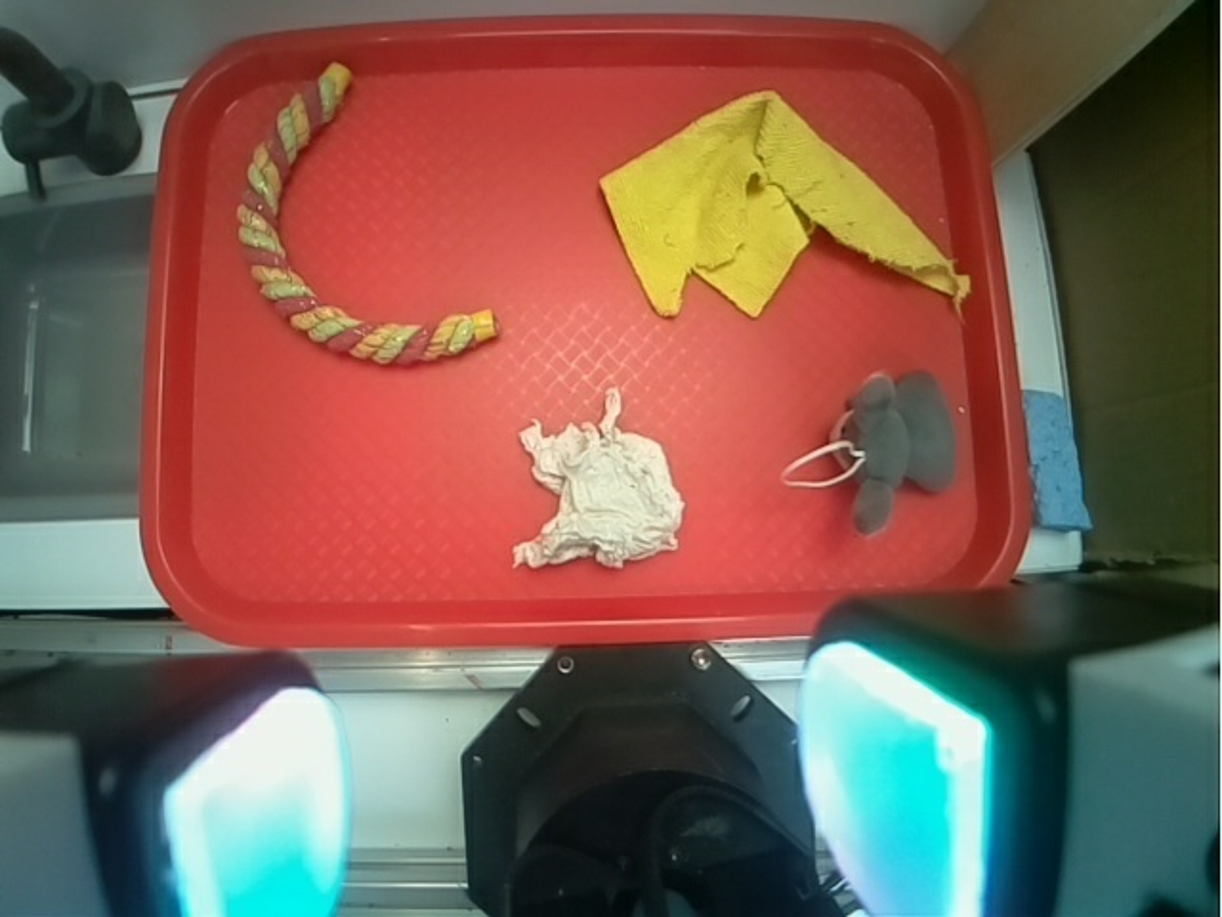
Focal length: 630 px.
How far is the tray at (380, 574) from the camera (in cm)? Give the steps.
Actual size ≈ 41.6 cm
Edges: (147, 332), (1011, 332)
Apparent size = 1011 − 147 = 864 px
Depth = focal length × actual size ÷ apparent size = 630 × 41.6 ÷ 864 = 30.3 cm
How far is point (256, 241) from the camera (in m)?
0.299
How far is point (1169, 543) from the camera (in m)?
0.259
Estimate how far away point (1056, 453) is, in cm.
29.2
